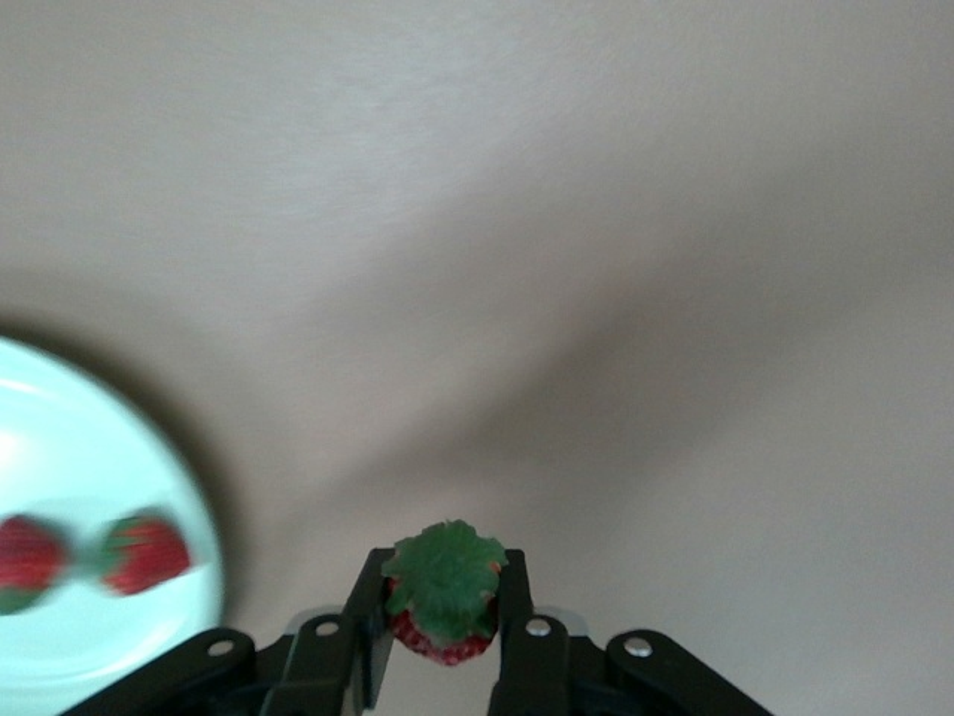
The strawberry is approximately 3 centimetres in width.
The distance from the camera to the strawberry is 13 centimetres.
